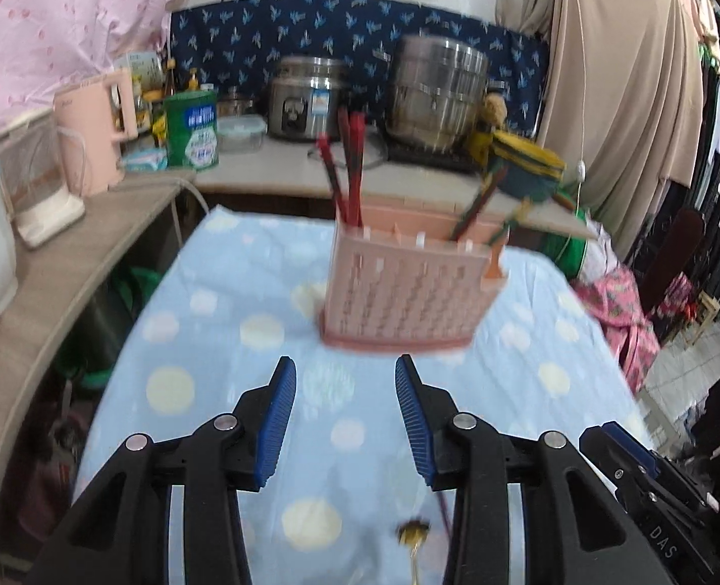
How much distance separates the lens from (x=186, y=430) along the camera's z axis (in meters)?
0.228

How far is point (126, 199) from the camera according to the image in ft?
1.408

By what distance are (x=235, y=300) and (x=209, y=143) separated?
1.475ft

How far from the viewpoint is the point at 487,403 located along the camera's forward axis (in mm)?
304

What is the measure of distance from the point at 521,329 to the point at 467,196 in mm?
407

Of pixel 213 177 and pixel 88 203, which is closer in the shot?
pixel 88 203

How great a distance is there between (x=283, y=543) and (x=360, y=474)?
0.091 m

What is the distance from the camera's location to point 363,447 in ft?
0.829

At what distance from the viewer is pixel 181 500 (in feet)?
0.589

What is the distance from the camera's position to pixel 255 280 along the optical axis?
1.267 ft

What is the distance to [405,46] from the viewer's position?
2.024 feet

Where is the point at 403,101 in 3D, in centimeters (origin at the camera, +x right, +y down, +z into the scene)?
(12.1, -49.9, 70.1)

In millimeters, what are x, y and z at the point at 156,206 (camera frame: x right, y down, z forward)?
(-339, -143, 425)

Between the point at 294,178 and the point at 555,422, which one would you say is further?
the point at 294,178

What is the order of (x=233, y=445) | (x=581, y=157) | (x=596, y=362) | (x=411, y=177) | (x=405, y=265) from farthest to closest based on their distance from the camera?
(x=581, y=157), (x=411, y=177), (x=596, y=362), (x=405, y=265), (x=233, y=445)

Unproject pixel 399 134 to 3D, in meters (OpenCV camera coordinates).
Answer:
(0.113, -0.436, 0.776)

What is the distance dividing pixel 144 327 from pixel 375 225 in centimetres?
28.4

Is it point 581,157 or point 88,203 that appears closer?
point 88,203

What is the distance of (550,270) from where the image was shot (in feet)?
1.802

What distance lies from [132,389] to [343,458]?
218 millimetres

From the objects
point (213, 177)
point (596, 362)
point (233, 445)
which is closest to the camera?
point (233, 445)

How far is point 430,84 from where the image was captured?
2.096 ft

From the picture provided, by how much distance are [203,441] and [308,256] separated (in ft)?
1.280
